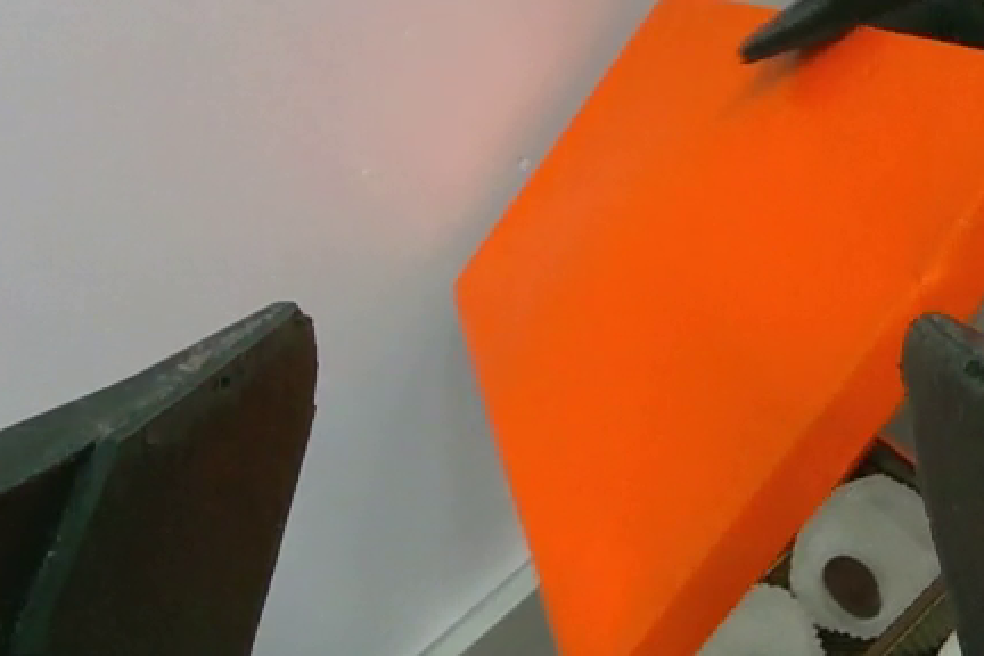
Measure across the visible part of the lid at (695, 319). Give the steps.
True span ≈ 19.5 cm
Endpoints: (530, 545), (903, 37)
Apparent span = √((903 - 530)² + (545 - 37)²) = 630 px
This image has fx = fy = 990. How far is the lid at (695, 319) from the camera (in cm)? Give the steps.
Distance = focal length × true span / apparent span = 990 × 19.5 / 630 = 30.6 cm
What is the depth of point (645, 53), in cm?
47.2
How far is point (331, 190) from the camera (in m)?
0.504
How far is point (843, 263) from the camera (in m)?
0.264
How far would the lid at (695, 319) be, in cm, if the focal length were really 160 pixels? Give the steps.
Distance = focal length × true span / apparent span = 160 × 19.5 / 630 = 5.0 cm
